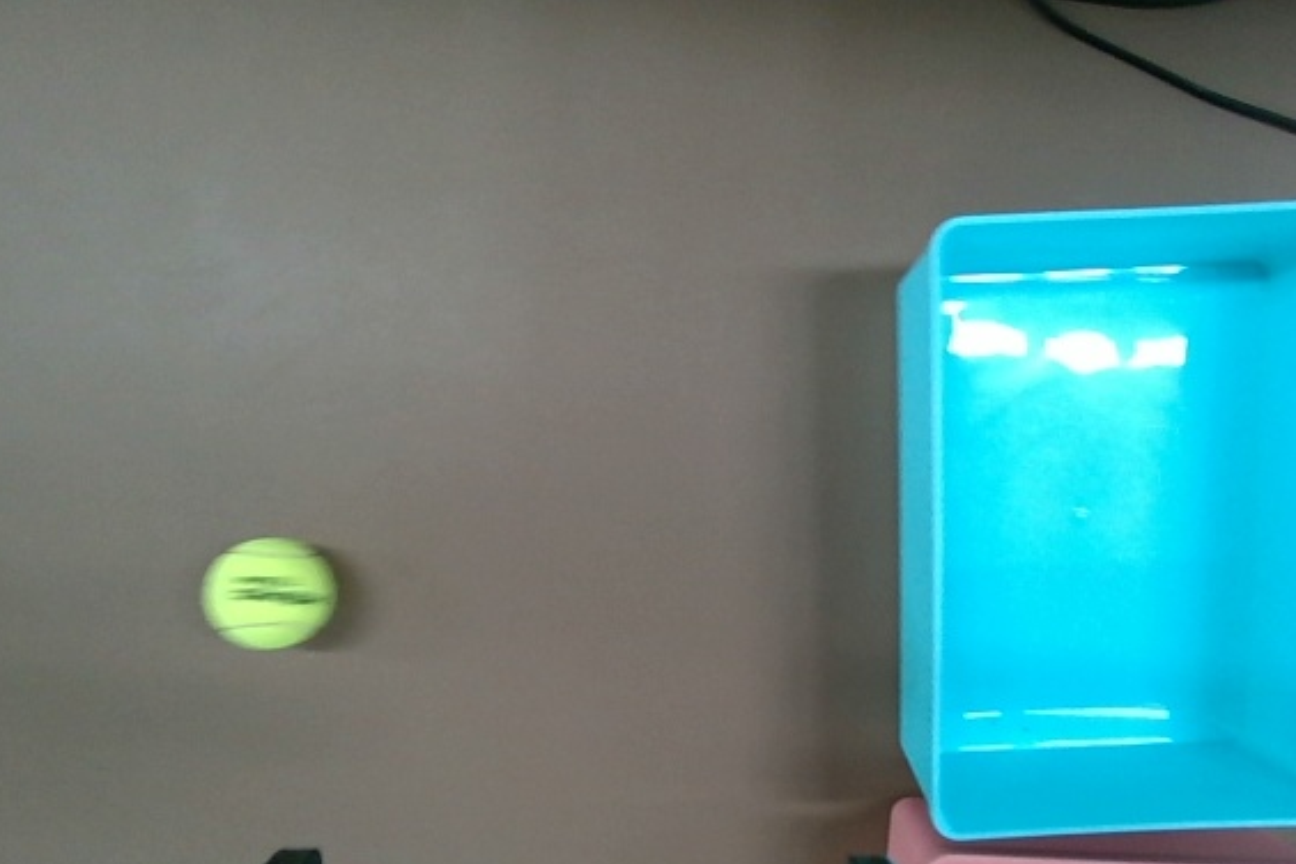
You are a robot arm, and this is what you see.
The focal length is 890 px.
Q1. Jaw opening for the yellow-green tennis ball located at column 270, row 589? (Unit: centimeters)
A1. Probably around 7.5 cm.

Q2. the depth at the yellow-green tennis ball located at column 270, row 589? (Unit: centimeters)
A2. Its depth is about 51.7 cm.

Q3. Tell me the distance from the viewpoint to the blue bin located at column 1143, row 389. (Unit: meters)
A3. The depth is 0.535 m.

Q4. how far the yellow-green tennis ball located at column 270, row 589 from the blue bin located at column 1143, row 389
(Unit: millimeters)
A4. About 535 mm, straight-line.

